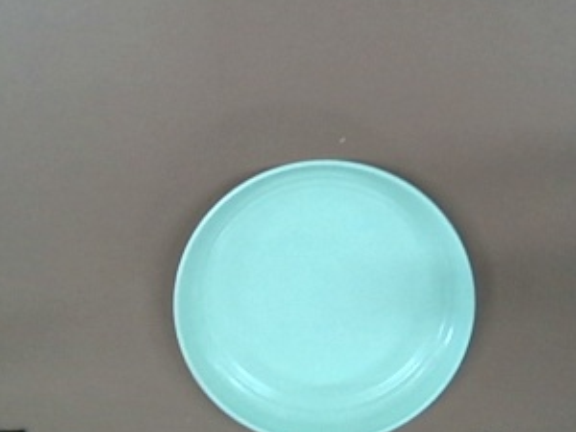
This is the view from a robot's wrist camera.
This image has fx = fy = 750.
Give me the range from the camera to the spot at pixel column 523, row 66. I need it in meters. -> 0.473 meters
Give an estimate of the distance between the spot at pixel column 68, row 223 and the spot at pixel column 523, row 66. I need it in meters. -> 0.319 meters
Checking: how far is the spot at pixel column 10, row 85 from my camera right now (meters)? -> 0.485 meters
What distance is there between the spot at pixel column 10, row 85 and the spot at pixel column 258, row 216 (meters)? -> 0.183 meters
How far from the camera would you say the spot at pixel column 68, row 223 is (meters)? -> 0.507 meters
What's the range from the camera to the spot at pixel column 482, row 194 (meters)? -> 0.493 meters
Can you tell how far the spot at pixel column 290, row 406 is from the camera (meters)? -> 0.524 meters
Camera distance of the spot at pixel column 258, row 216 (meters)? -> 0.497 meters
